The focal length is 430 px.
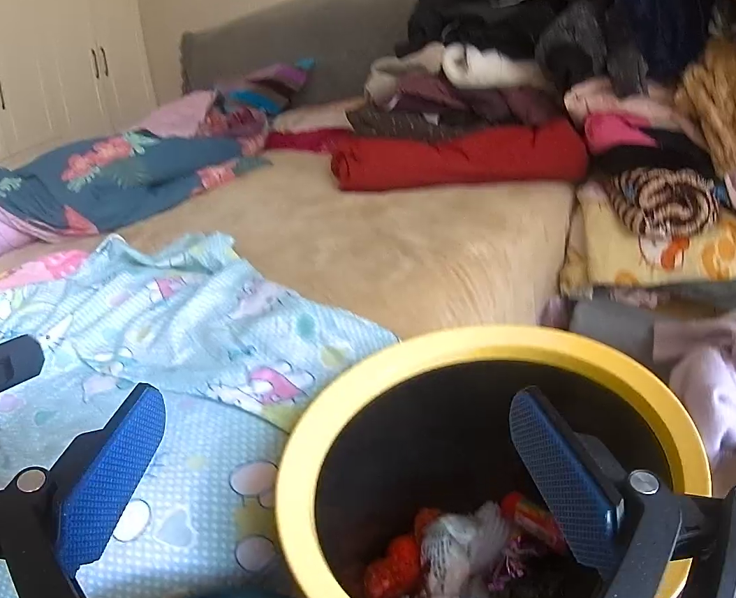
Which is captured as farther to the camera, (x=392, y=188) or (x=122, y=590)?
(x=392, y=188)

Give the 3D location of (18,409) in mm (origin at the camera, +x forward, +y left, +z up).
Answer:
(336, 371, -127)

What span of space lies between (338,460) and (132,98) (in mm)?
3229

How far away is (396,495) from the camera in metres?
0.380

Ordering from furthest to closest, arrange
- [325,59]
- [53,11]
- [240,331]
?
[53,11] → [325,59] → [240,331]

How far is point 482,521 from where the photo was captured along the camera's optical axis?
1.206 ft

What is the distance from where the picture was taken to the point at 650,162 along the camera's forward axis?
0.611 metres

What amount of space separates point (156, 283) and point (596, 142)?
0.799m

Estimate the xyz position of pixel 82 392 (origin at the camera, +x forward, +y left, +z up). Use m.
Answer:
(0.362, 0.289, -0.101)

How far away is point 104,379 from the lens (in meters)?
0.380

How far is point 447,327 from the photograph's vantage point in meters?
0.470

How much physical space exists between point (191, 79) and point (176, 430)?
2319 mm

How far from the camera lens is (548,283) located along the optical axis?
0.746m

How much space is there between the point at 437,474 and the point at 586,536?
34.5 cm

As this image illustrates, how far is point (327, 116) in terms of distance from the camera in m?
1.413

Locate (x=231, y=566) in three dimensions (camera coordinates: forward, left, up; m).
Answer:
(0.243, 0.089, -0.187)

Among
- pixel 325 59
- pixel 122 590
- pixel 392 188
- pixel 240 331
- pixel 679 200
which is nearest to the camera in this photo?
pixel 122 590

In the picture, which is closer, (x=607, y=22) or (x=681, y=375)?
(x=681, y=375)

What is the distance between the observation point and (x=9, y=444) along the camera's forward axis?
289 mm

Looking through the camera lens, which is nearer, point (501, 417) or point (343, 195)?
point (501, 417)

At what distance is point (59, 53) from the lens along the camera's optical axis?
1954 millimetres

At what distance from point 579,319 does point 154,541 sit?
0.741m

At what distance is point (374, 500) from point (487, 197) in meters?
0.543
